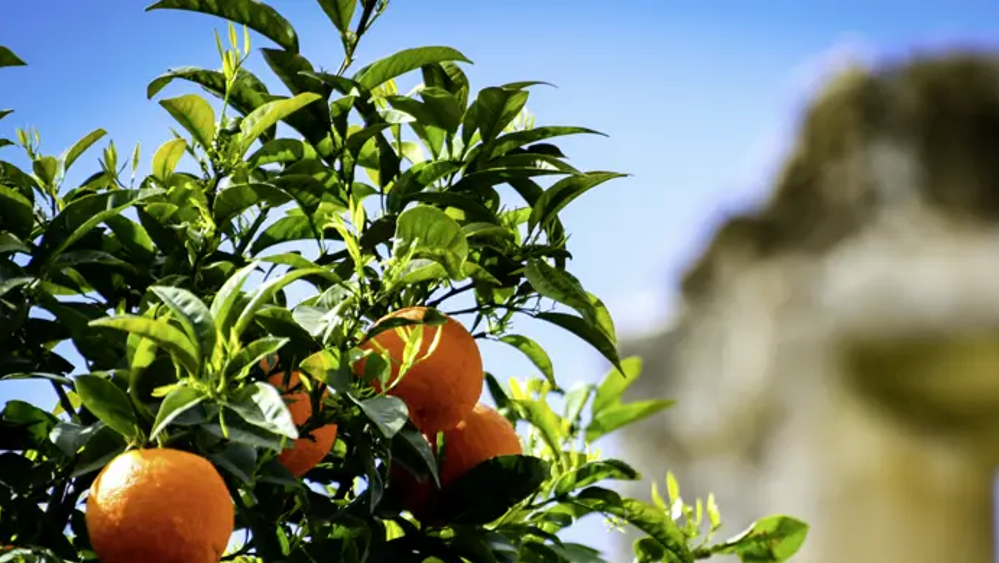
Tell me how far into the scene the ripe orange located at x=159, y=515 sits, measured from the camera. Give it in metres. Tell me briefly.
Answer:
Depth: 1.117 m.
